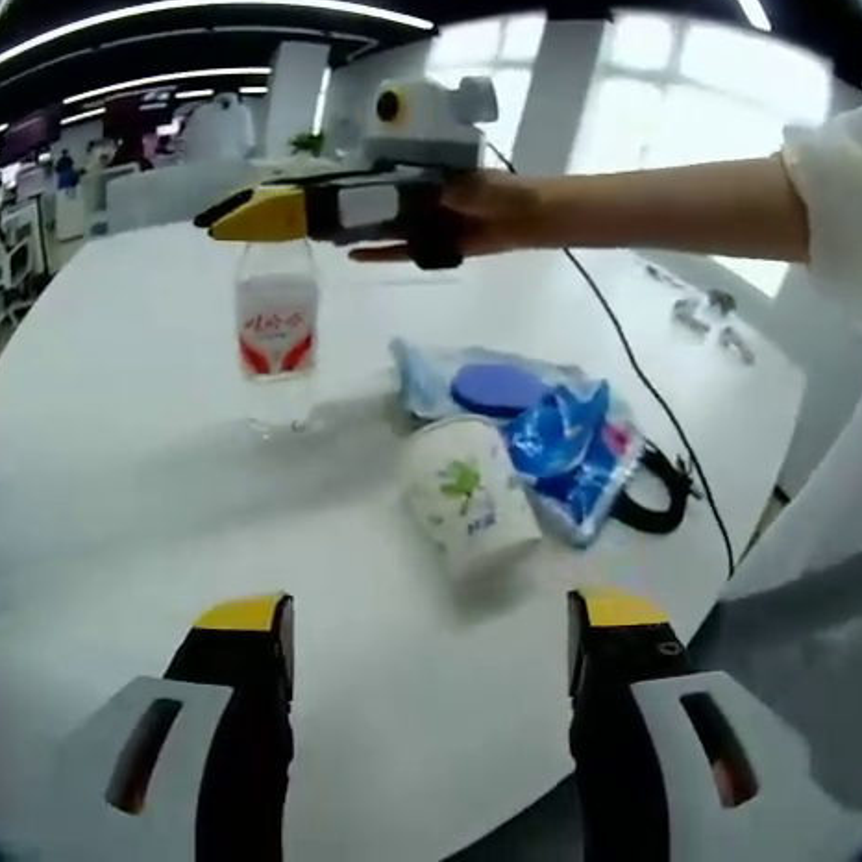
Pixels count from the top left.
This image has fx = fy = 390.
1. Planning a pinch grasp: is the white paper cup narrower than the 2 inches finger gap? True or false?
false
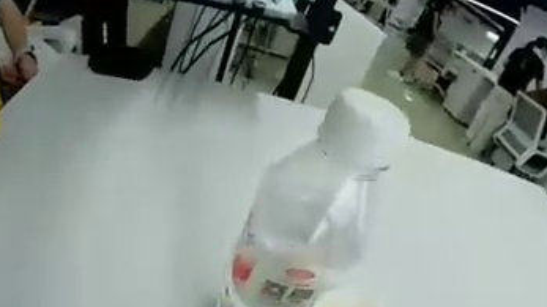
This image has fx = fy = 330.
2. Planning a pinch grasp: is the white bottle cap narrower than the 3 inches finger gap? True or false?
true
